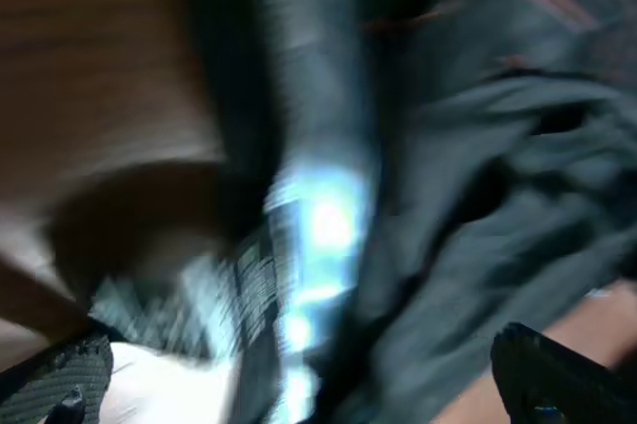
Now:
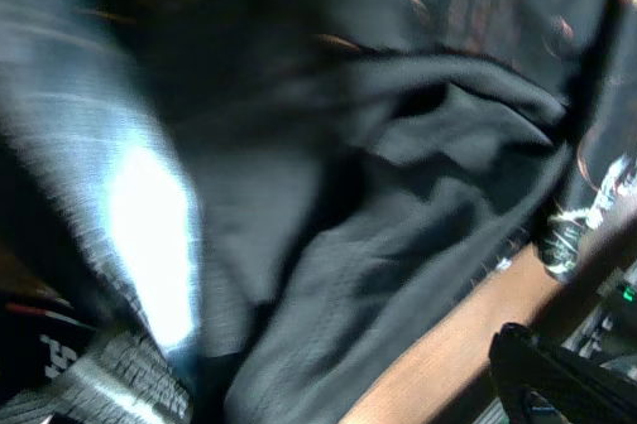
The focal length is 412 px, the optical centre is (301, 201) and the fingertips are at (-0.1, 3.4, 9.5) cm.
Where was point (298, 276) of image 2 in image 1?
[443, 258]
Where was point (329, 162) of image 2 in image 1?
[482, 161]
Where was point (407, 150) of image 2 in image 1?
[543, 161]
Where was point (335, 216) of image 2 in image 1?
[480, 210]
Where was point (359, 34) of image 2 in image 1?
[528, 57]
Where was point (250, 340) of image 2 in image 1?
[396, 307]
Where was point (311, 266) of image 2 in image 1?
[454, 251]
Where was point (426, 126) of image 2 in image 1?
[561, 143]
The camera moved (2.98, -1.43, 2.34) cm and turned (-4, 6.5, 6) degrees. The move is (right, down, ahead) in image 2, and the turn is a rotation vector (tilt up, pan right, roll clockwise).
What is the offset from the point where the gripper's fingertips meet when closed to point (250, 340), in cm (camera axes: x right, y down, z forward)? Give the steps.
Match in image 1: (396, 307)
Lens distortion: small
Corrected for the turn = (396, 307) rotated by (4, -6.5, -6) degrees = (356, 267)
Disparity in x = 356 − 250 = 106 px
Pixels from centre = 356 − 301 = 55 px
Depth = (focal length × move right − pixels from centre × move ahead) ÷ disparity = (412 × 2.98 − 55 × 2.34) ÷ 106 = (1227.76 − 128.7) ÷ 106 = 1099.06 ÷ 106 = 10.4 cm
Right of the camera = (x − centre x) × depth ÷ focal length = (250 − 301) × 10.4 ÷ 412 = -1.3 cm
Down from the camera = (y − centre y) × depth ÷ focal length = (340 − 201) × 10.4 ÷ 412 = 3.5 cm
From the fingertips = (right, down, depth) − fingertips = (-1.3, 3.5, 10.4) − (-0.1, 3.4, 9.5) = (-1.2, 0.1, 0.9) cm
Between the fingers? maybe
